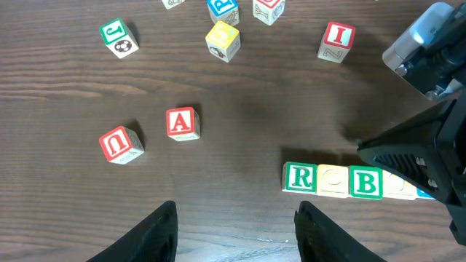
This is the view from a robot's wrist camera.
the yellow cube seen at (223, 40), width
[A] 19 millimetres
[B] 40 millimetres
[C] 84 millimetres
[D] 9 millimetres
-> [B] 40 millimetres
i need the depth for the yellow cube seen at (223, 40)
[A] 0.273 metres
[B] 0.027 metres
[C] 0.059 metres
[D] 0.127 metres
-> [A] 0.273 metres
